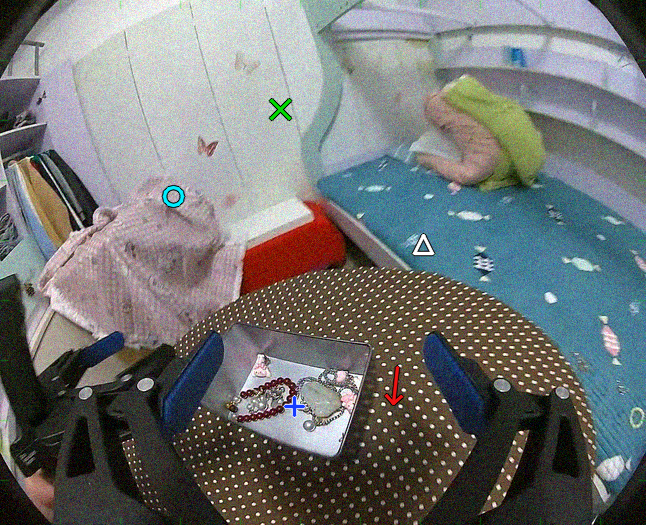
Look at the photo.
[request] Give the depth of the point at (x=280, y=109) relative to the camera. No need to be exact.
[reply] 1174 mm.
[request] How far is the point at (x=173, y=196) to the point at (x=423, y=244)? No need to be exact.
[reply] 1048 mm.
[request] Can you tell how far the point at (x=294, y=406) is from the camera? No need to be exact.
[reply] 216 mm.
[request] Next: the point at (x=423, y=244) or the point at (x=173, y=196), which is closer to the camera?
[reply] The point at (x=423, y=244).
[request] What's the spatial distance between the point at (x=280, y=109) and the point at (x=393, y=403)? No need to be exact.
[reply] 1413 mm.
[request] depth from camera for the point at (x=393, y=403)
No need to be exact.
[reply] 199 mm.
